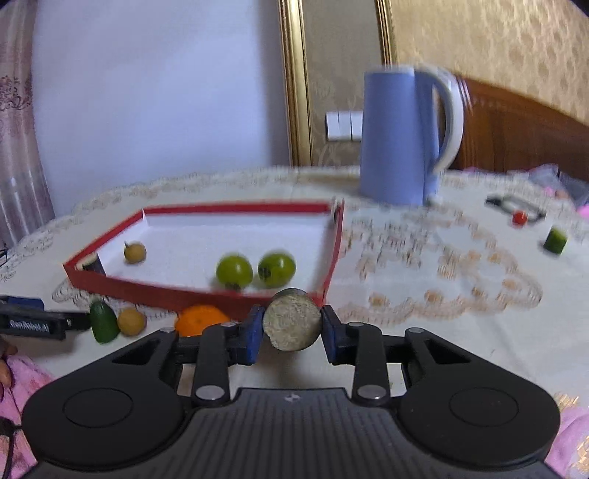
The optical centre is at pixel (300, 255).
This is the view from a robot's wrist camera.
Q: In cm, what is the displacement from the camera's optical center to the brown longan? Use the axes x right, y down, z forward.
A: [-19.0, 0.8, 29.4]
Q: Estimate the camera-relative 3D coordinates of the blue kettle. Units: cm. Axes: x right, y down, z forward.
A: [16.6, -16.7, 37.4]
Q: Provide the 3D position vector of the round cut slice in the camera's frame, axes x right, y down, z forward, in cm.
A: [-0.1, 3.3, 12.3]
Q: Report the vector from the camera to the red box lid as three numbers in cm, with axes x right, y down, z forward.
A: [-8.6, 3.7, 20.7]
